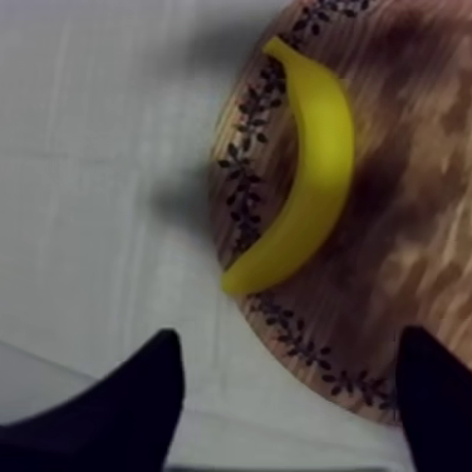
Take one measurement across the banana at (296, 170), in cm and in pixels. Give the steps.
Actual span ≈ 12.7 cm
Edges: (277, 283), (316, 63)
Span in pixels = √((316 − 277)² + (283 − 63)²) = 223 px
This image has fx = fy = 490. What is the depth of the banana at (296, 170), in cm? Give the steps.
Depth = focal length × actual span / span in pixels = 490 × 12.7 / 223 = 27.9 cm
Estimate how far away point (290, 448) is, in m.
0.334
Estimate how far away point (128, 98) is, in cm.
31.3
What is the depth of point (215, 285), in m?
0.323
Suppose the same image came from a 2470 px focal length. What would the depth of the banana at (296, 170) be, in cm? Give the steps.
Depth = focal length × actual span / span in pixels = 2470 × 12.7 / 223 = 140.7 cm
